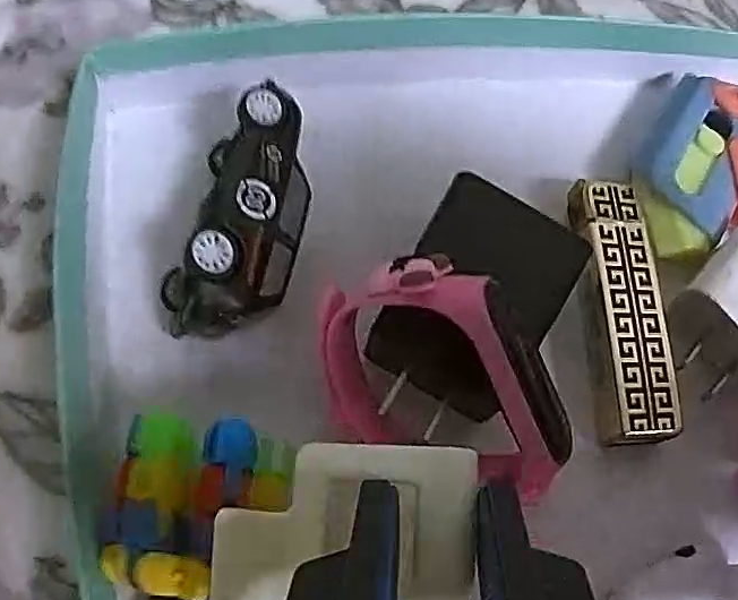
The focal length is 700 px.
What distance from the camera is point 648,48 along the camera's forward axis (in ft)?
0.754

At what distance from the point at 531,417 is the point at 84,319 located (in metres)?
0.111

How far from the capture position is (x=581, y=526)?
7.03 inches

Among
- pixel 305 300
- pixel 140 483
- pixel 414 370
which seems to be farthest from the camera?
pixel 305 300

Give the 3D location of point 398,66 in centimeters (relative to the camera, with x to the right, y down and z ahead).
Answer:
(0.9, -7.7, 22.0)

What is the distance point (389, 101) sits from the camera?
0.735 feet

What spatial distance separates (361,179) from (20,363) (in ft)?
0.378

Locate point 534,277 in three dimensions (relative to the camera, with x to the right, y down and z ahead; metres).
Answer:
(0.042, -0.006, 0.173)

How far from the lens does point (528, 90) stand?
235 millimetres

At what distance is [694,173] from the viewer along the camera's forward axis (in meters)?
0.211

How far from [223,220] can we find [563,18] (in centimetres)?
13.2

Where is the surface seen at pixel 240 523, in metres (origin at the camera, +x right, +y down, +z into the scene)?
(-0.025, 0.043, 0.129)

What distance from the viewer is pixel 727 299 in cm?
18.0

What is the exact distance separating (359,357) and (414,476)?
0.163 ft

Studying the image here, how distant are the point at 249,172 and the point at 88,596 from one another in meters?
0.108

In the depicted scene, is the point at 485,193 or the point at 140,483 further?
the point at 485,193

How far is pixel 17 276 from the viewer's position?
0.189 metres

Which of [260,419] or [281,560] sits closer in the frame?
[281,560]

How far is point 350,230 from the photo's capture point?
204 millimetres

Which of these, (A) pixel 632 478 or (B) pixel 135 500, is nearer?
(B) pixel 135 500

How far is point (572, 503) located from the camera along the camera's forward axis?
181mm

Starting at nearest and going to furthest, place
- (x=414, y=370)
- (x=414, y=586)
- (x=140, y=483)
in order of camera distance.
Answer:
(x=414, y=586)
(x=140, y=483)
(x=414, y=370)

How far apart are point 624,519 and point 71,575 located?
0.152 m
